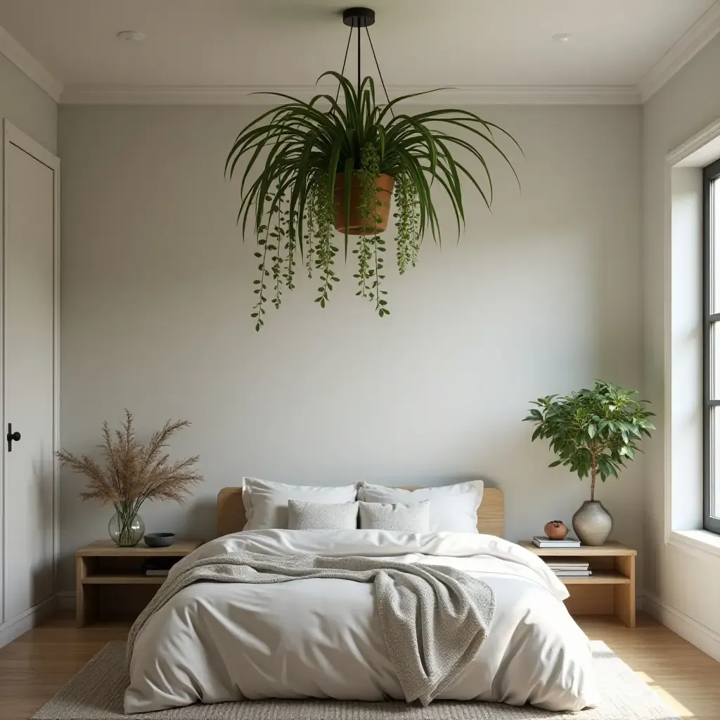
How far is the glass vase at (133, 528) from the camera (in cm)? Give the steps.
Endpoints: (108, 529), (144, 529)
Real size ~ 21.8 cm
Size in pixels = 144 - 108 = 36 px
Focal length ~ 860 px
Depth = focal length * real size / size in pixels = 860 * 21.8 / 36 = 520.8 cm
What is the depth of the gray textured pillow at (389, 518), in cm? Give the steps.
Endpoints: (359, 517), (429, 517)
Real size ~ 38.8 cm
Size in pixels = 429 - 359 = 70 px
Depth = focal length * real size / size in pixels = 860 * 38.8 / 70 = 476.7 cm
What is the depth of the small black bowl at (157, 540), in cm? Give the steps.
Endpoints: (143, 540), (174, 540)
Real size ~ 17.8 cm
Size in pixels = 174 - 143 = 31 px
Depth = focal length * real size / size in pixels = 860 * 17.8 / 31 = 493.8 cm
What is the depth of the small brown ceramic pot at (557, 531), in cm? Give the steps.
Endpoints: (544, 530), (568, 530)
Real size ~ 14.5 cm
Size in pixels = 568 - 544 = 24 px
Depth = focal length * real size / size in pixels = 860 * 14.5 / 24 = 519.6 cm
